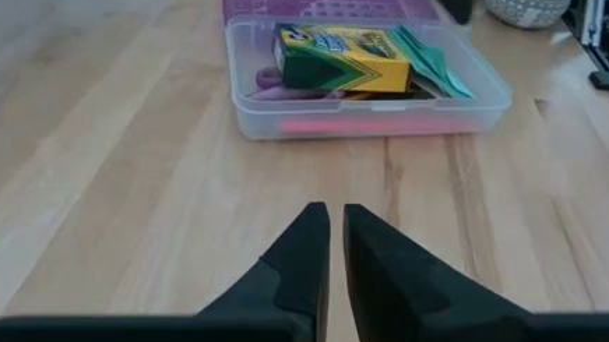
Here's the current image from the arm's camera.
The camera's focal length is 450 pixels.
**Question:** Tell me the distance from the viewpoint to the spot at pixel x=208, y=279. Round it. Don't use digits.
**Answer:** Twenty-four centimetres

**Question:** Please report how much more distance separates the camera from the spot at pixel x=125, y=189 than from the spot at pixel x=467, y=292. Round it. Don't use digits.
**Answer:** Twenty-one centimetres

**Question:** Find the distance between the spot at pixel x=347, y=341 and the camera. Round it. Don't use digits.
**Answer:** Twenty-three centimetres

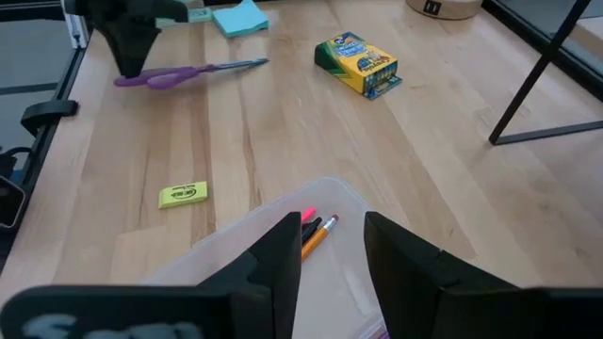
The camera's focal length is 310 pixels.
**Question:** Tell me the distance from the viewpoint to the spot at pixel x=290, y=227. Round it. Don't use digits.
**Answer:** Nine centimetres

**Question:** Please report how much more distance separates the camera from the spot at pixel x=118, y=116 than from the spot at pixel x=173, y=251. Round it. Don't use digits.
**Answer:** Eleven centimetres

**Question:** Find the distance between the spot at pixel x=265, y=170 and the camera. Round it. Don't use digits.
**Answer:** Thirty-four centimetres

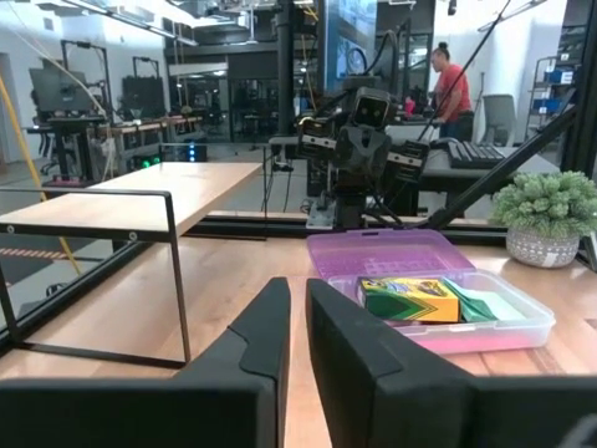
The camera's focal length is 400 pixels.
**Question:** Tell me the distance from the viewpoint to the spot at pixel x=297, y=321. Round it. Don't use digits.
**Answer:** Forty-eight centimetres

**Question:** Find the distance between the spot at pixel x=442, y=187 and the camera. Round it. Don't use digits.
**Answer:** One hundred seven centimetres

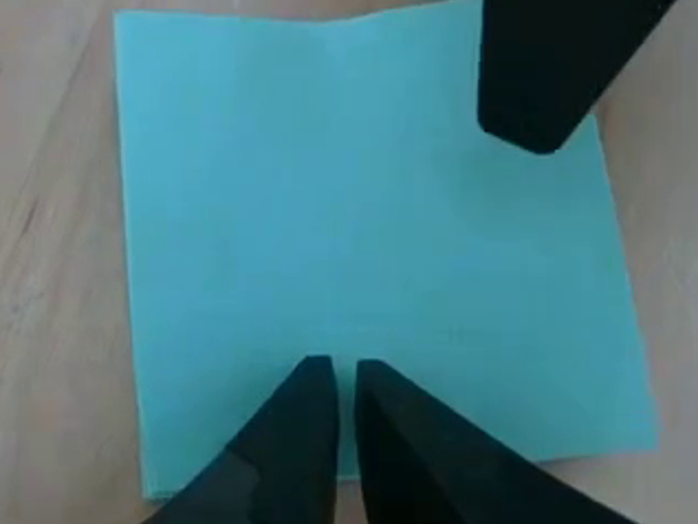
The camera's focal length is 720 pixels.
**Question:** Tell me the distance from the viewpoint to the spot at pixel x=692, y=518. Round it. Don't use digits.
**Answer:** Eleven centimetres

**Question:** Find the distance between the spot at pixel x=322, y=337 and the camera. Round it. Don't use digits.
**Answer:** Ten centimetres

